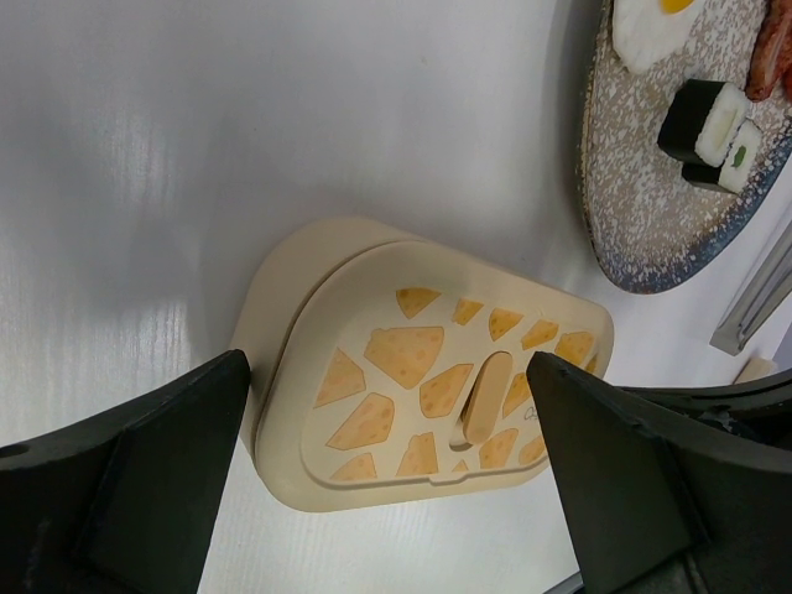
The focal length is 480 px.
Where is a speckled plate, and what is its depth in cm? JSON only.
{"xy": [658, 228], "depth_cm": 31.8}
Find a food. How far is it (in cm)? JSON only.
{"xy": [727, 178], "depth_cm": 29.5}
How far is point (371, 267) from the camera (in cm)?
14.2
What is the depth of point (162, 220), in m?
0.150
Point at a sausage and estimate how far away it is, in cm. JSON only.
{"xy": [771, 61], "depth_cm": 29.9}
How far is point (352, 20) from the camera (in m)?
0.159
